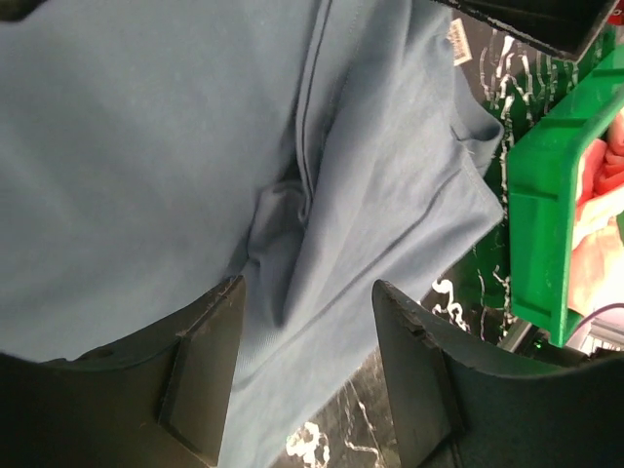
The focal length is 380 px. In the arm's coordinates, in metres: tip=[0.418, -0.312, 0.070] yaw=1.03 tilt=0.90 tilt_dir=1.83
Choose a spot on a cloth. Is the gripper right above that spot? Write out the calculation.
Cloth: pixel (159, 121)
Where the gripper would land: (246, 257)
Gap right in the image ≈ -0.036 m
Gap up in the image ≈ 0.061 m
Image right, in the arm's axes = (cos(yaw), sin(yaw)) = (cos(1.03), sin(1.03)) = (0.515, 0.857)
Image up, in the arm's axes = (-sin(yaw), cos(yaw)) = (-0.857, 0.515)
Move = gap right * image right + gap up * image up = -0.036 * (0.515, 0.857) + 0.061 * (-0.857, 0.515) = (-0.071, 0.001) m
Goal = tip + move = (0.418, -0.312) + (-0.071, 0.001) = (0.347, -0.311) m
Length of the move = sqrt((-0.071)^2 + 0.001^2) = 0.071 m
Lined up (within 0.02 m)? 0.071 >= 0.02, so no
